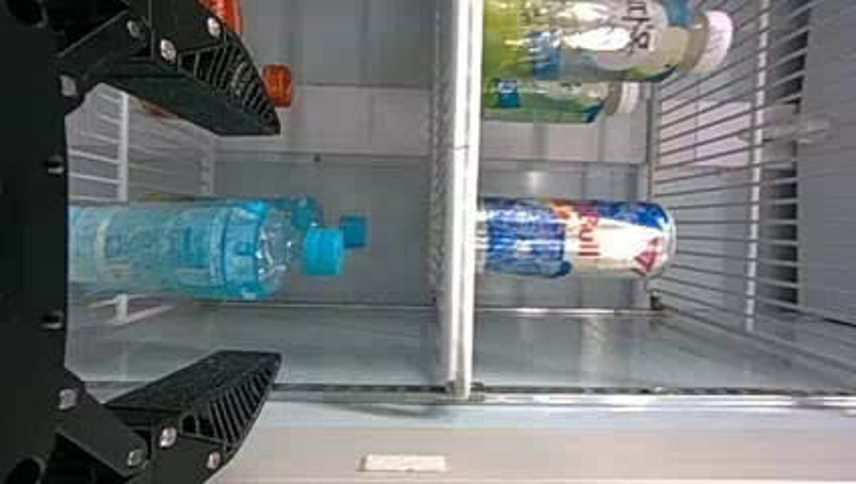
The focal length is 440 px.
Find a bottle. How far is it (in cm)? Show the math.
Location: (546, 238)
Edges: (574, 274), (577, 202)
Size in pixels = √((577 − 574)² + (274 − 202)²) = 72 px
Physical size ≈ 4.5 cm
Distance = focal length × physical size / size in pixels = 440 × 4.5 / 72 = 27.5 cm
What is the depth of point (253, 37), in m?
0.551
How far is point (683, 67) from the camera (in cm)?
29.7
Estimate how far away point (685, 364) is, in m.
0.327
